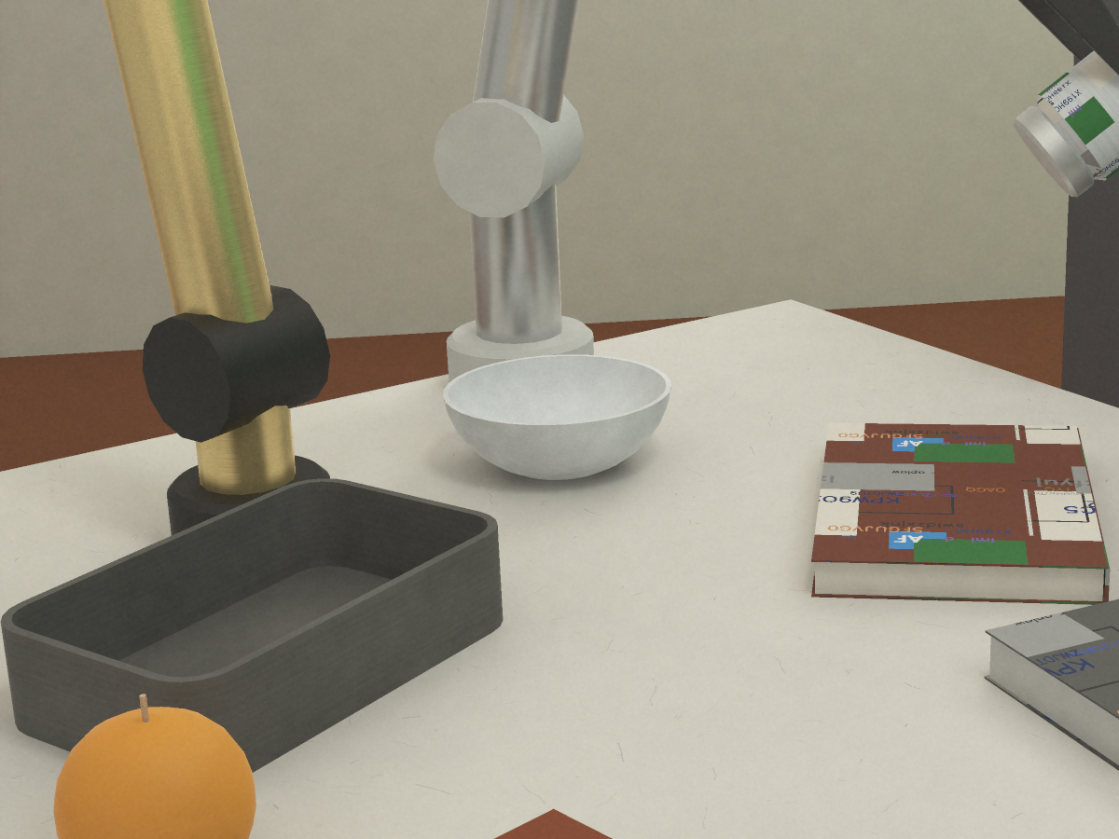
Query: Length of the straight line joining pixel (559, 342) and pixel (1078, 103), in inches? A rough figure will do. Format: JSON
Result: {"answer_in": 14}
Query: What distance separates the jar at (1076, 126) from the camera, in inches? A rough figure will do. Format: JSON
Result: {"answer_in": 44}
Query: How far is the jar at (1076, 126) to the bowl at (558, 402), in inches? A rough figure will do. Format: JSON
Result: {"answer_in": 13}
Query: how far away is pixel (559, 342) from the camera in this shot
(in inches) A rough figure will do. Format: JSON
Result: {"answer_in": 50}
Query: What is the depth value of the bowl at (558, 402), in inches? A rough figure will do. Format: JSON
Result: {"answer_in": 48}
